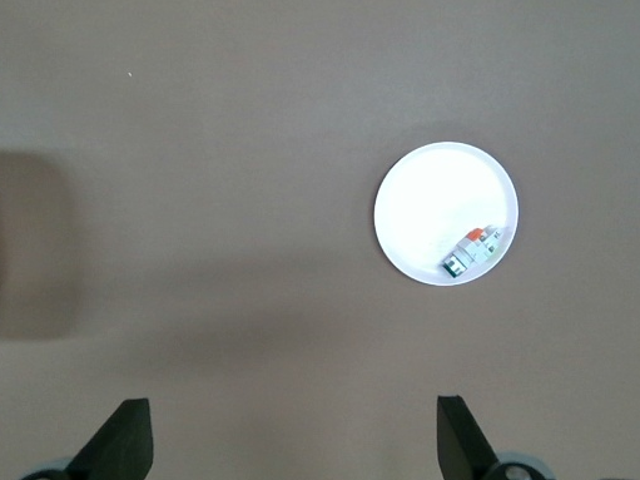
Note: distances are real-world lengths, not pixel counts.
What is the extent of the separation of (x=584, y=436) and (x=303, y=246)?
0.474m

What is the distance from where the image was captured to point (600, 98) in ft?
1.992

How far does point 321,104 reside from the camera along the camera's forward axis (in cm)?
61.7

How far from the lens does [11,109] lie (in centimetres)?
62.8

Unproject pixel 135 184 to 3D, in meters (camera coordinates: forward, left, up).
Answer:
(0.638, 0.242, 0.073)

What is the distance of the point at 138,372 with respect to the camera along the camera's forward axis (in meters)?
0.674

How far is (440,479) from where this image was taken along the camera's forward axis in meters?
0.686

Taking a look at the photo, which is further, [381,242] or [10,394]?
[10,394]

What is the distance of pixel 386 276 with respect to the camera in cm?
64.6

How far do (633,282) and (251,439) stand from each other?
1.848 feet

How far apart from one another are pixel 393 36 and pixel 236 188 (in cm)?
27.9

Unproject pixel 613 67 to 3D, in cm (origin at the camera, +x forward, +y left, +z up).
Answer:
(60.1, -37.3, 22.0)

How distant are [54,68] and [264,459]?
596 mm

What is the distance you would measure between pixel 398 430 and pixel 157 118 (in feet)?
1.748

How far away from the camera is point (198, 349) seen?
26.26 inches

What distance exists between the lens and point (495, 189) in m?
0.621

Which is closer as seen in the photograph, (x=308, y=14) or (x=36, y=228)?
(x=308, y=14)

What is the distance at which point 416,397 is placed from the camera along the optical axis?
66.9cm

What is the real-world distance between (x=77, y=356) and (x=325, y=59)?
0.522 metres

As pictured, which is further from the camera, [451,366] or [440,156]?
[451,366]

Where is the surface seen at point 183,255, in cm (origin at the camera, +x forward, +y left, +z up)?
(64.9, 18.2, -2.0)
